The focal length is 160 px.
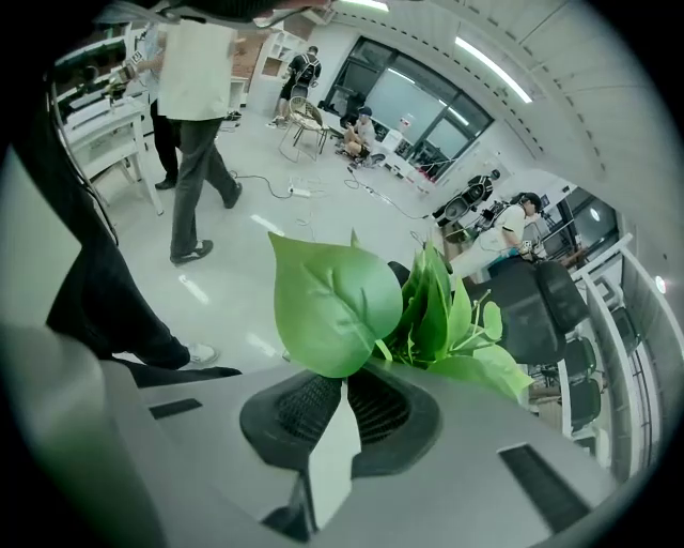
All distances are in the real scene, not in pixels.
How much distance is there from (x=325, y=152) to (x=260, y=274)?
260.7cm

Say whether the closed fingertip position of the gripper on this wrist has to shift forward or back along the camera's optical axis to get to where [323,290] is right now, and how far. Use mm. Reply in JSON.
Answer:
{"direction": "back", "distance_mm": 24}

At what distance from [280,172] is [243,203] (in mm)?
723

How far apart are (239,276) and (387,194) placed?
2607 mm

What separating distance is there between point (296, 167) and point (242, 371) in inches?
86.80

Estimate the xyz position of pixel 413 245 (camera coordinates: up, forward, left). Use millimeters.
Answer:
(403, 2124, -962)

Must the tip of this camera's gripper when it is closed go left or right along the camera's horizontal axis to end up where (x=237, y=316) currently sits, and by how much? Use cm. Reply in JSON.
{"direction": "left", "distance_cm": 60.5}

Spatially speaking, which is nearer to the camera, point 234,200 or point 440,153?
point 234,200

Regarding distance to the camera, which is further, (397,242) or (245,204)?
(397,242)

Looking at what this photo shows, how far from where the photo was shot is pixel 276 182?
1.513 m

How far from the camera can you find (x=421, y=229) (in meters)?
2.534

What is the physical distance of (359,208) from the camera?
6.410 feet

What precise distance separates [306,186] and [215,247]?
1204 millimetres

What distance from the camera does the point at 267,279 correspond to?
101.1 centimetres

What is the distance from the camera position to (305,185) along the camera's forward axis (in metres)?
1.692

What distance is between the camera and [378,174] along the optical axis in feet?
9.686

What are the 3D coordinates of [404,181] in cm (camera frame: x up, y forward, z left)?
(223.2, 342.7, -145.5)

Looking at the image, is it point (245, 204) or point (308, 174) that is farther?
point (308, 174)

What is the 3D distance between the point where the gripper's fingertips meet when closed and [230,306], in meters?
0.981

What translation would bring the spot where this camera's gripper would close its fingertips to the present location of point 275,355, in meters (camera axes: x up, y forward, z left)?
(-0.405, 0.710, 0.379)

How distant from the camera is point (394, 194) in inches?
109.08

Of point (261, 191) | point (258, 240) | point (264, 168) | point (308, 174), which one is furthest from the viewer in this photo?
point (308, 174)

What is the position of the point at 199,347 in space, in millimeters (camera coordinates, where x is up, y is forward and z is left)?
(-367, 614, 729)

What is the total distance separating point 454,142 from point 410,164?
3.826 feet

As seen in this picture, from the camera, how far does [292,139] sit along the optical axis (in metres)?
2.222

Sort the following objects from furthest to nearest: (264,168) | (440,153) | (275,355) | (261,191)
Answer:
(440,153) > (264,168) > (261,191) > (275,355)

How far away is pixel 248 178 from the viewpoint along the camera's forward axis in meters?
1.374
